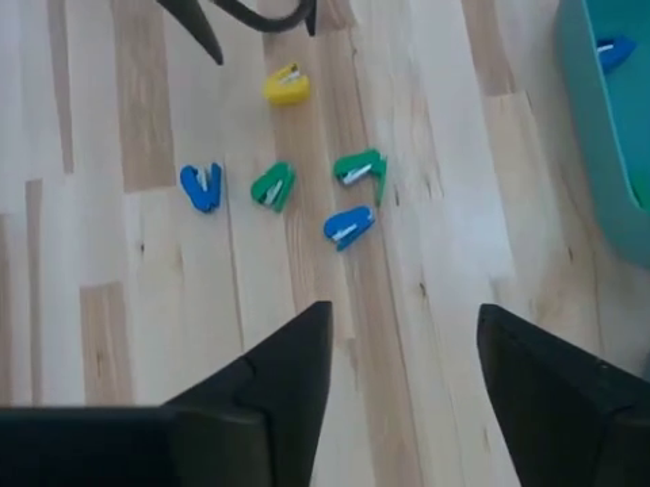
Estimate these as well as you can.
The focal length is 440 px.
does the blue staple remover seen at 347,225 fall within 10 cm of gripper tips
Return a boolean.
false
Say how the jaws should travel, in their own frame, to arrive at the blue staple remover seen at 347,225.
left: 2.5 cm; down: 4.9 cm; forward: 22.6 cm
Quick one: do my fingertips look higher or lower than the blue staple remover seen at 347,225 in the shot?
lower
